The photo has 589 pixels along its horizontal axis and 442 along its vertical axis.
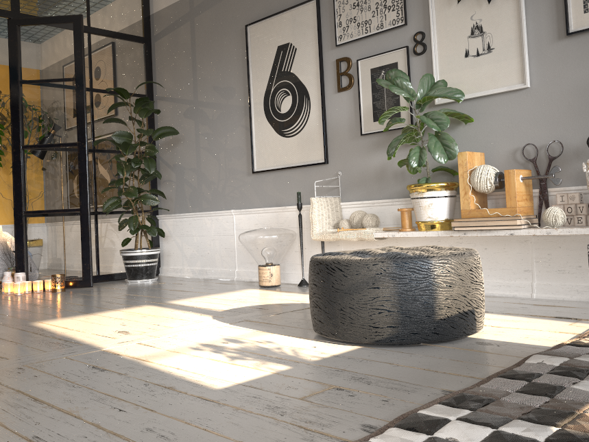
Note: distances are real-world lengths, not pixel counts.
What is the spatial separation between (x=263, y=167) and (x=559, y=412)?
3642mm

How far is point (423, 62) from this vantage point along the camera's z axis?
3.84 metres

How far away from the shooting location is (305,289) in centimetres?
428

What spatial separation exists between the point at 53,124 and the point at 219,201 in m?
1.54

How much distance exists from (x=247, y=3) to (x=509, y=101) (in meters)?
2.48

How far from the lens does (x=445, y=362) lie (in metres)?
2.06

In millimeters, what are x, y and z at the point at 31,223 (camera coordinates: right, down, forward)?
(-2211, 23, 5045)

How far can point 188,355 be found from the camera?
233cm

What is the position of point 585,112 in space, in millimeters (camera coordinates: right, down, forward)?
(1516, -565, 3176)

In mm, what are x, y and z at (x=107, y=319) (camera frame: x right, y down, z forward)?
(-1019, 539, 3315)

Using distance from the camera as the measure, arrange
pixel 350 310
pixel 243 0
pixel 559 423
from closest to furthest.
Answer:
pixel 559 423
pixel 350 310
pixel 243 0

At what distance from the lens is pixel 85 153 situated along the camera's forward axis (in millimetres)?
5028

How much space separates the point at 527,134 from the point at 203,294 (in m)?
2.35

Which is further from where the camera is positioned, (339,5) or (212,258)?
(212,258)

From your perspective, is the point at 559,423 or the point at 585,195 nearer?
the point at 559,423

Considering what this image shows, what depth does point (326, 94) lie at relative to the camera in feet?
14.5

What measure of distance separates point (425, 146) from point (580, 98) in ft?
2.82

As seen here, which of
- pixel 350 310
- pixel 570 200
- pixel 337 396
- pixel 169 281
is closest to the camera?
pixel 337 396

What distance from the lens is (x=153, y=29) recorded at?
19.6 ft

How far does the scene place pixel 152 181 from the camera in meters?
5.98

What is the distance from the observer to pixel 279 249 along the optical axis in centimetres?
441

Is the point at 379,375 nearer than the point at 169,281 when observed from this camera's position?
Yes

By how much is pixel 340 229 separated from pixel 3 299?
2.60m
